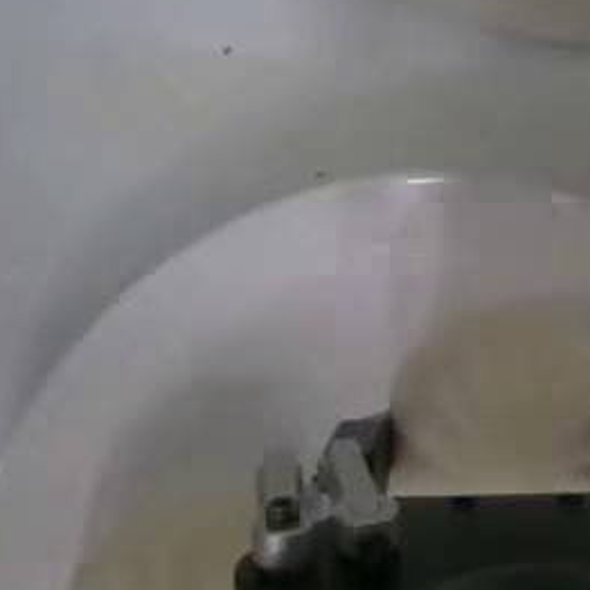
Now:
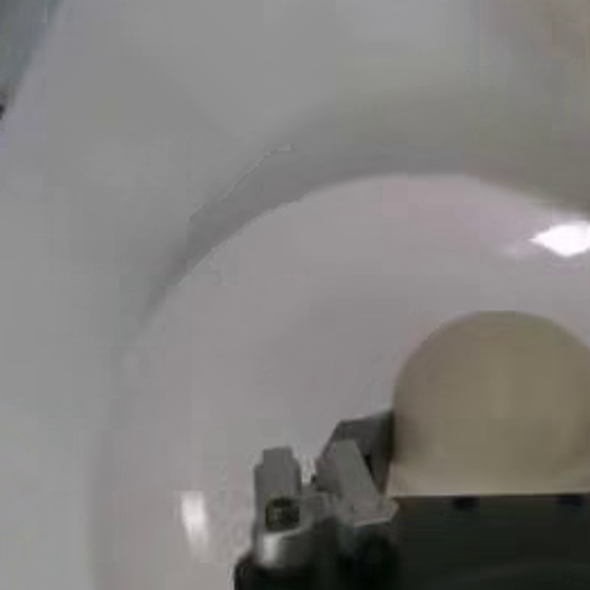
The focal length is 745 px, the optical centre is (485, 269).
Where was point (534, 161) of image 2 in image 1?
[452, 134]
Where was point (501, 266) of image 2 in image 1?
[449, 283]
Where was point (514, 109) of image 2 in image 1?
[405, 77]
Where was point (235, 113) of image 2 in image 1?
[42, 196]
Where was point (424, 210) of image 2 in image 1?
[319, 240]
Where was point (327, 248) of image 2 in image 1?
[206, 333]
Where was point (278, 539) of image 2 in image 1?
on the gripper
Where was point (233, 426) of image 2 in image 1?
out of view
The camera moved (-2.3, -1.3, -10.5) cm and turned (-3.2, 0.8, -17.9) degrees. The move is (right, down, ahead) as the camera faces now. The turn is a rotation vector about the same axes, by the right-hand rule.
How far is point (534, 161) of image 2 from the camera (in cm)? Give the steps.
In image 1: (452, 134)
Lens distortion: small
With the camera's turn undone = (452, 134) rotated by (3.2, -0.8, 17.9) degrees = (491, 86)
Shift in y = 86 - 161 = -75 px
Pixels from centre = 86 - 269 = -183 px
Depth = (focal length * move down - pixels from centre * move ahead) / shift = (745 * (-1.3) - (-183) * (-10.5)) / (-75) = (-968.5 - 1921.5) / (-75) = -2890 / (-75) = 38.5 cm
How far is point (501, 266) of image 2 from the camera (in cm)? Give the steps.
In image 1: (449, 283)
Lens distortion: small
With the camera's turn undone = (449, 283) rotated by (3.2, -0.8, 17.9) degrees = (443, 229)
Shift in x = 443 - 501 = -58 px
Pixels from centre = 443 - 485 = -42 px
Depth = (focal length * move right - pixels from centre * move ahead) / shift = (745 * (-2.3) - (-42) * (-10.5)) / (-58) = (-1713.5 - 441) / (-58) = -2154.5 / (-58) = 37.1 cm
